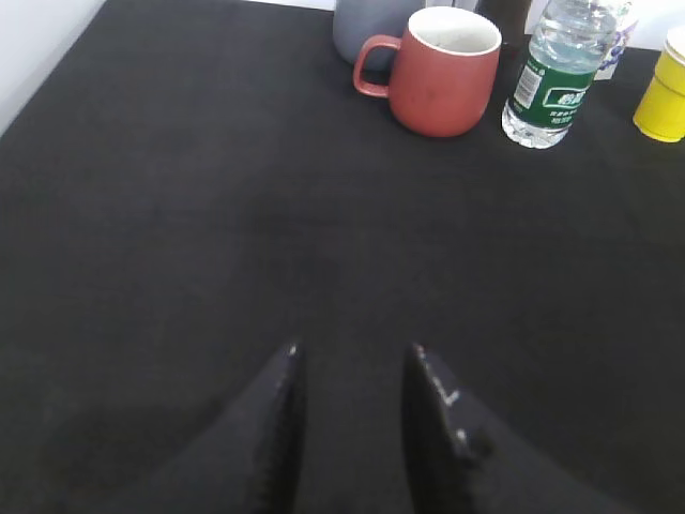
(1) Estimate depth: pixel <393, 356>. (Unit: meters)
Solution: 0.321 meters
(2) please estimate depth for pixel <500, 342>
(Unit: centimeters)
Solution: 33.5 centimeters
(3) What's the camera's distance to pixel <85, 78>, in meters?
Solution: 0.475 meters
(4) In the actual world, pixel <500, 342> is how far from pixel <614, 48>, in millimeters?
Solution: 368 millimeters
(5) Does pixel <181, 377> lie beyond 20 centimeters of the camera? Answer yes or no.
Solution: yes
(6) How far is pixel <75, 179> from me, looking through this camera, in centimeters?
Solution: 39.2 centimeters
